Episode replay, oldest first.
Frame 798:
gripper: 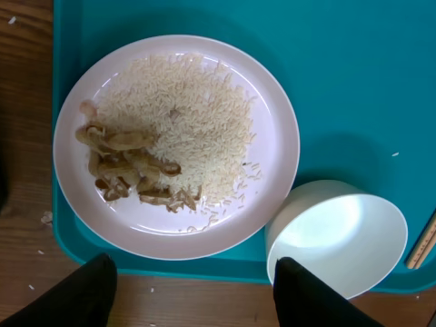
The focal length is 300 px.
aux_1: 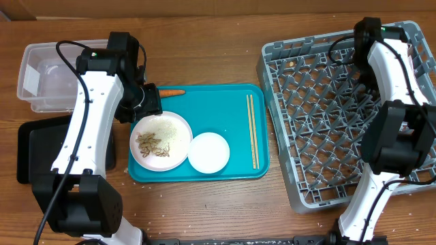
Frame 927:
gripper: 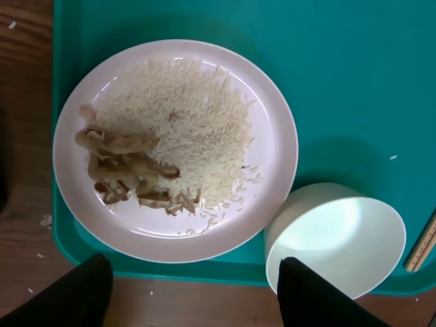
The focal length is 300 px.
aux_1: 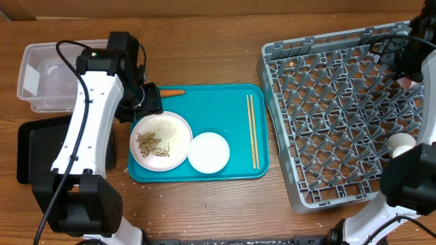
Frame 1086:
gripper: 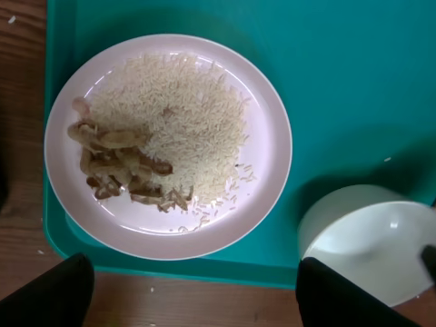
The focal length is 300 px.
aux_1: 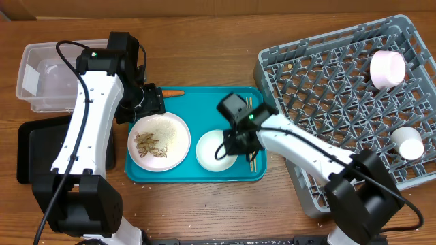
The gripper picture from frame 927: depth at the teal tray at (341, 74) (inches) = 9.3
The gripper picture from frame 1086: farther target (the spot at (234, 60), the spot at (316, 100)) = spot at (316, 100)
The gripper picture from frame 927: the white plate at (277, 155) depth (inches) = 9.6
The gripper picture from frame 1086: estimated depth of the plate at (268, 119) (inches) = 9.0
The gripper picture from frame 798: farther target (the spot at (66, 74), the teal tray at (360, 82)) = teal tray at (360, 82)
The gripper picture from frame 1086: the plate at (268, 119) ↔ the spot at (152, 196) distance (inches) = 4.2
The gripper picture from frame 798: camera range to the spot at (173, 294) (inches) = 12.2
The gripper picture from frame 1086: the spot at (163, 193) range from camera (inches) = 9.2
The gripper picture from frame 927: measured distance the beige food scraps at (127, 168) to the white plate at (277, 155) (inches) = 4.7
